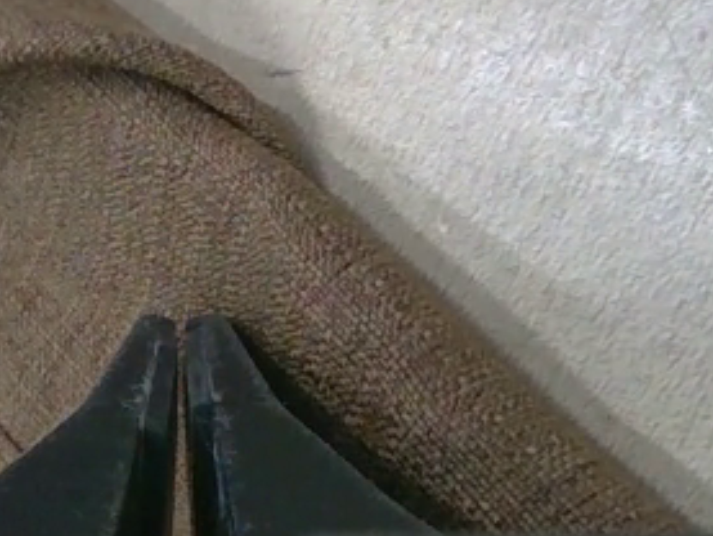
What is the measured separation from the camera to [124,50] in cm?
15.1

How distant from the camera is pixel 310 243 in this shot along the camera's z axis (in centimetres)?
13.9

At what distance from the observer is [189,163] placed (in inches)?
5.88

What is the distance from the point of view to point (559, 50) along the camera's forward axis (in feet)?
0.42

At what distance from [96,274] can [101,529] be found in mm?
88

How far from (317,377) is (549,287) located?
30 millimetres

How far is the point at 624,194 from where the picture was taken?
0.405 ft

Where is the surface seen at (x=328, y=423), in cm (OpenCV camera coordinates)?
(-0.4, 1.9, 13.7)

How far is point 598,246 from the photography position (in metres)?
0.12

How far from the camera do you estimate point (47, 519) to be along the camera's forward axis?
7.9 centimetres

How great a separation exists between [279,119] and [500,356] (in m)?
0.04

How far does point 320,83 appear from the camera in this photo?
147 mm

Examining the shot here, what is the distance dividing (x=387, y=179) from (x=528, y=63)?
23 mm

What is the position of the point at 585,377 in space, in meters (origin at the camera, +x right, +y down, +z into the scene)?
(0.024, 0.012, 0.126)

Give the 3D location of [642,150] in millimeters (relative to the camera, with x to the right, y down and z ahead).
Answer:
(29, -12, 122)

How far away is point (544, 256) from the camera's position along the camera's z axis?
0.13 metres

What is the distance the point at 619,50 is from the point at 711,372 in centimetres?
3.5

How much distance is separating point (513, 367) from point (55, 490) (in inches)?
2.43
